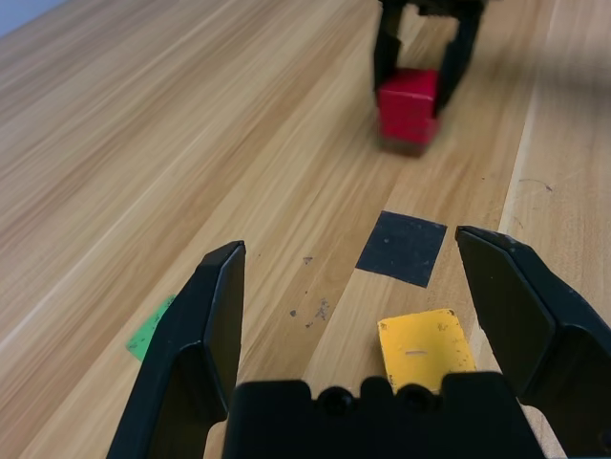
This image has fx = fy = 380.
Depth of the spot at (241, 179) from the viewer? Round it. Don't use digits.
thirty-four centimetres
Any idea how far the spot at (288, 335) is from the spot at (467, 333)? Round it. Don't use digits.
eleven centimetres
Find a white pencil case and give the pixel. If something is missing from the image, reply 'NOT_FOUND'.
NOT_FOUND
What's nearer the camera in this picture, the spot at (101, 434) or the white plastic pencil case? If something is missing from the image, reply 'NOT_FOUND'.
NOT_FOUND
